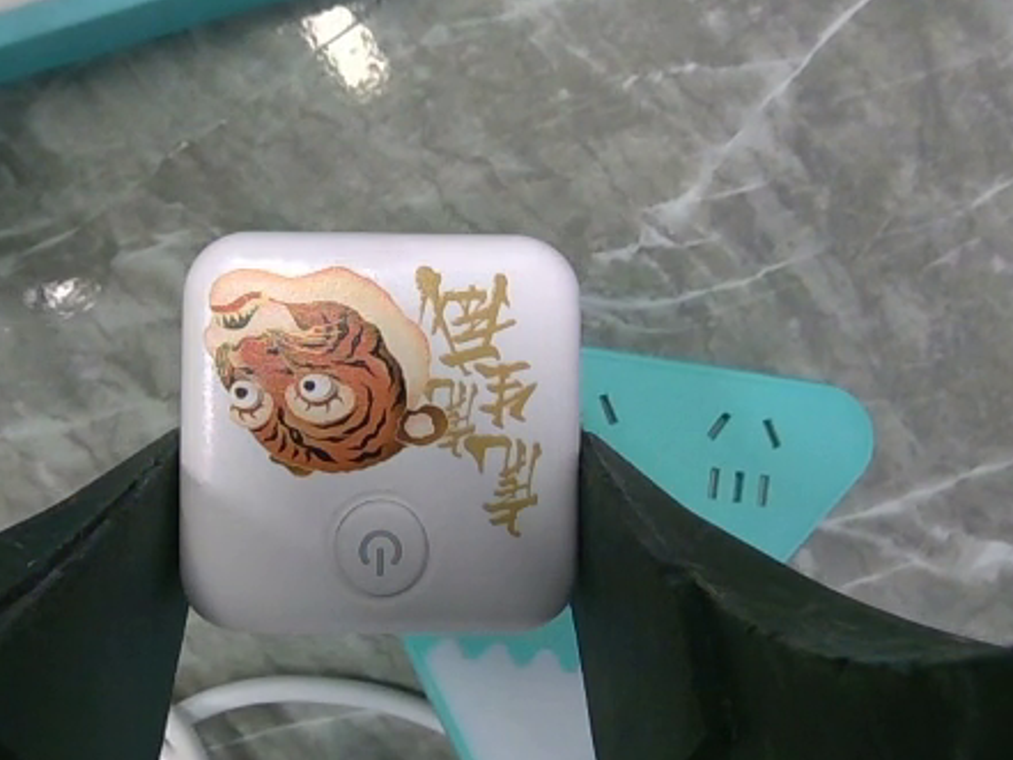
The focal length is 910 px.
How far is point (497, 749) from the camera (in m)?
0.215
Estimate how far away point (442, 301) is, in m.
0.125
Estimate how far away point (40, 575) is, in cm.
8.8
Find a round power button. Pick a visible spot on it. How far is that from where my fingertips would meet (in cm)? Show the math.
Where the fingertips would meet: pixel (379, 448), depth ≈ 14.9 cm
Round power button: pixel (382, 549), depth ≈ 12.3 cm
Ahead = object depth - fingertip depth = 12.3 - 14.9 = -2.6 cm
Right of the fingertips ≈ 0.1 cm
Down from the fingertips ≈ 1.1 cm
Straight-line distance = √(ahead² + right² + down²) = √((-2.6)² + 0.1² + 1.1²) = 2.8 cm
